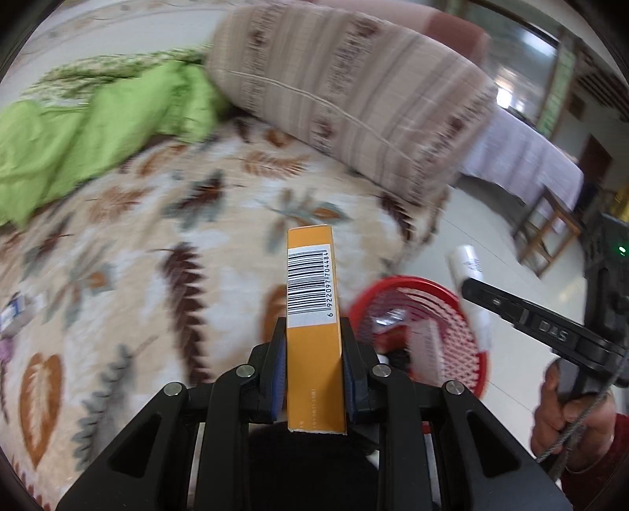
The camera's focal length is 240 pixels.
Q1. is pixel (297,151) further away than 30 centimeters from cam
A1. Yes.

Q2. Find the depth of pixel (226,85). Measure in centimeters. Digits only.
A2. 53.4

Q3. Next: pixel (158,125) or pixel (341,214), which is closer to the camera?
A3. pixel (341,214)

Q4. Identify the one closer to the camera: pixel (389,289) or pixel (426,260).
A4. pixel (389,289)

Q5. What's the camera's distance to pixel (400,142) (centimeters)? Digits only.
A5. 36.9

